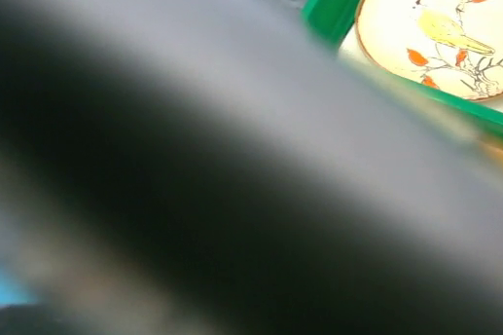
**Question:** From the middle of the image, which direction, right or left, should a sideways sweep go so that it reaches the border having never met the bird plate at (464, 22)?
**Answer:** left

**Question:** Is the part of the bird plate at (464, 22) lost if only the left half of the frame is kept?
**Answer:** yes

